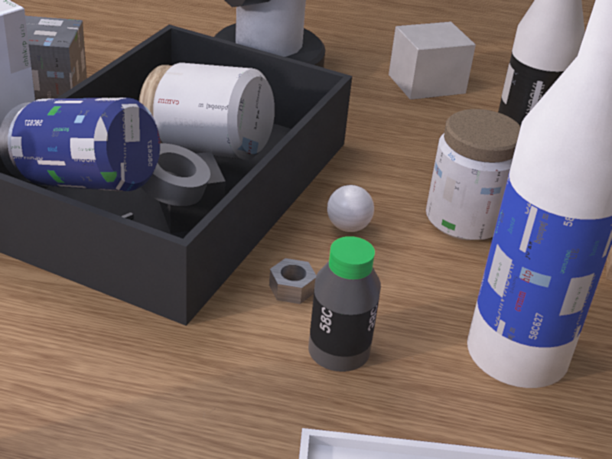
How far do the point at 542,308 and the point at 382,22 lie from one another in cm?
61.9

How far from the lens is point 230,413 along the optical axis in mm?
611

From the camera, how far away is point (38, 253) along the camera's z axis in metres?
0.70

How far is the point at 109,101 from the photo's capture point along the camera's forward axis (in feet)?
2.14

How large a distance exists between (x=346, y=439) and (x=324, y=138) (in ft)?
1.09

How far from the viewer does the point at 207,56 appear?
2.969 feet

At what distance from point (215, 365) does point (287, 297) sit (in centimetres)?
8.7

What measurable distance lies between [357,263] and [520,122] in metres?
0.31

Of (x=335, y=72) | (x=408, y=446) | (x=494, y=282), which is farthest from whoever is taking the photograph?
(x=335, y=72)

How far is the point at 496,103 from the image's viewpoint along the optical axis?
98.9cm

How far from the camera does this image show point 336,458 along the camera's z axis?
58.3cm

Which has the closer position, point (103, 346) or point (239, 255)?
point (103, 346)

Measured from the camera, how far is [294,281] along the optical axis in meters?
0.72

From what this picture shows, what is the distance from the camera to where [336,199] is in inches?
30.05

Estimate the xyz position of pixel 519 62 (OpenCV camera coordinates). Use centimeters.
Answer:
(19.1, -14.9, 81.4)

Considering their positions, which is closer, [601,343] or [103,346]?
[103,346]

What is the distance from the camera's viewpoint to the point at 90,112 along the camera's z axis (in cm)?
64.6

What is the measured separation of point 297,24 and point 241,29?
60 millimetres

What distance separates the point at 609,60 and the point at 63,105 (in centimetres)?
38.2

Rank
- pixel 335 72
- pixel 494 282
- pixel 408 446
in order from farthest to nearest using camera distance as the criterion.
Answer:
pixel 335 72 > pixel 494 282 > pixel 408 446

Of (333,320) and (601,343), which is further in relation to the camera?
(601,343)

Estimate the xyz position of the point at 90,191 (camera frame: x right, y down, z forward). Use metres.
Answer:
(-0.188, -0.033, 0.796)

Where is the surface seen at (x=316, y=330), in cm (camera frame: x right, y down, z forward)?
(0.7, 7.1, 63.9)
